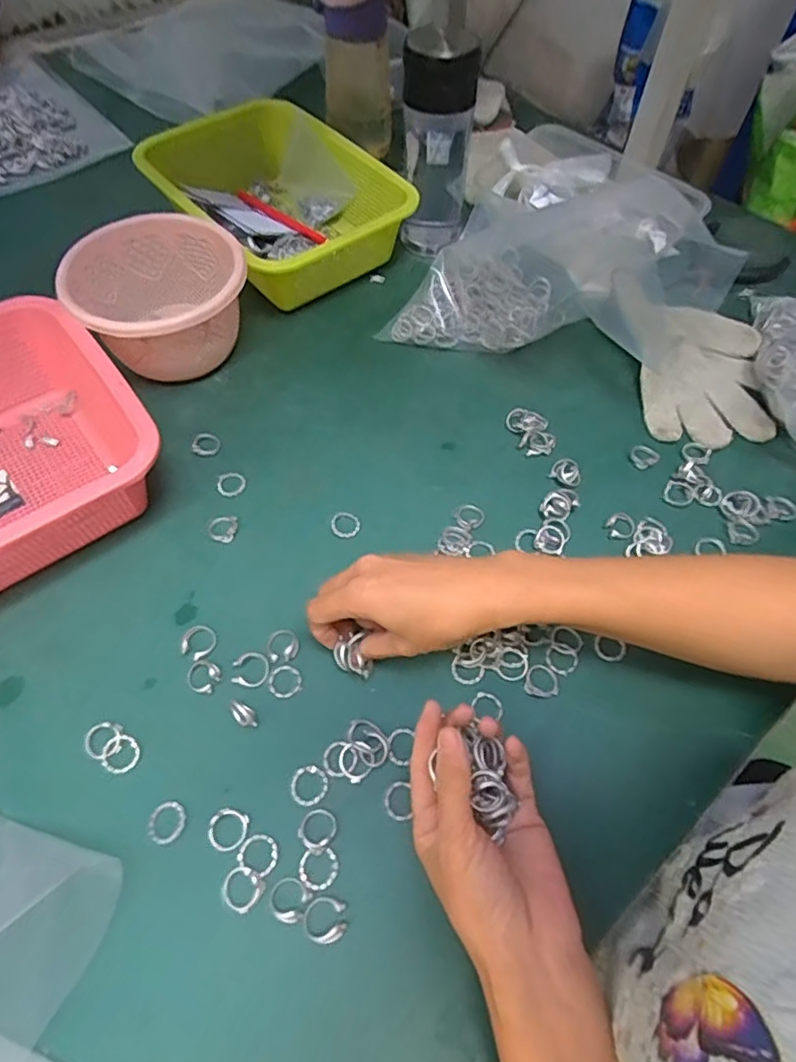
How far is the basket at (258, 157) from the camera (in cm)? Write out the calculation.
Opposite edges: (208, 114), (366, 274)
Actual size ≈ 23.6 cm
Apparent size = √((366 - 208)² + (274 - 114)²) = 225 px
Focal length ≈ 590 px
Distance from the camera = focal length × actual size / apparent size = 590 × 23.6 / 225 = 61.9 cm
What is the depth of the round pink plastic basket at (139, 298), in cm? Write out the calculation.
Opposite edges: (55, 283), (246, 283)
Actual size ≈ 16.8 cm
Apparent size = 246 - 55 = 191 px
Distance from the camera = focal length × actual size / apparent size = 590 × 16.8 / 191 = 51.9 cm
